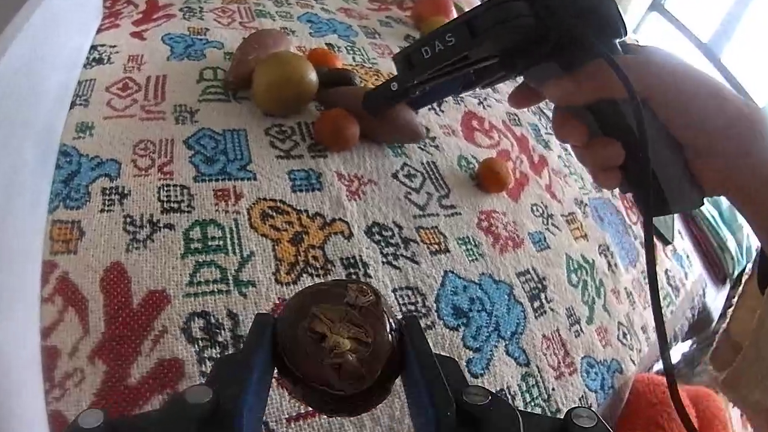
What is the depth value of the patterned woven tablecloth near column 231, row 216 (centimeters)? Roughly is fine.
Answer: 21 cm.
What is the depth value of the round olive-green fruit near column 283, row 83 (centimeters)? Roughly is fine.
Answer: 24 cm.
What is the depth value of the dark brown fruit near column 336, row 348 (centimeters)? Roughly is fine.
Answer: 10 cm.
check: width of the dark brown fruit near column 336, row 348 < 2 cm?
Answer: No.
